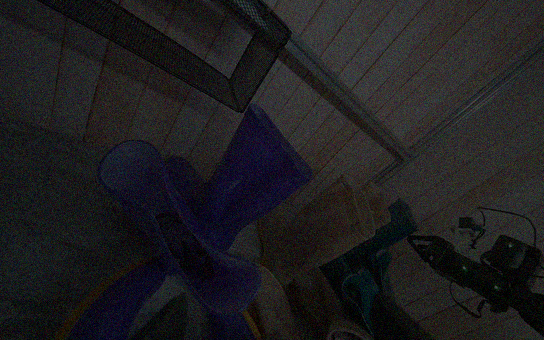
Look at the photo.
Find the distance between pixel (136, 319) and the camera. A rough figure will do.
309mm.
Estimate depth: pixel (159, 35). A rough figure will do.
327mm.
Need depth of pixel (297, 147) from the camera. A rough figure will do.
663mm.
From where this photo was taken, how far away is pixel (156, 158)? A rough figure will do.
188mm.
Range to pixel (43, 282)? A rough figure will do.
279mm.
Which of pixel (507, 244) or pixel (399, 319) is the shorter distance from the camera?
Pixel (399, 319).
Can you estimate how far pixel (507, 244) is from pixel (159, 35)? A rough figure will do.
717mm.
